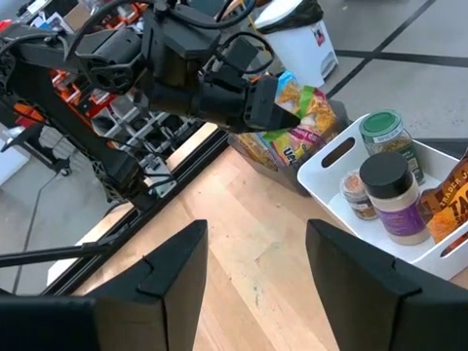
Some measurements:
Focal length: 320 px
Input: If someone looks at this photo as it is, which side, right or left, should they search for the taco seasoning sachet near (x=452, y=201)?
Output: right
Input: Suppose you trimmed away the left half of the picture. Would most of the dark round lid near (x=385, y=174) remain?
Output: yes
Input: Does the dark round lid lie within pixel columns width / 2 to width?
Output: yes
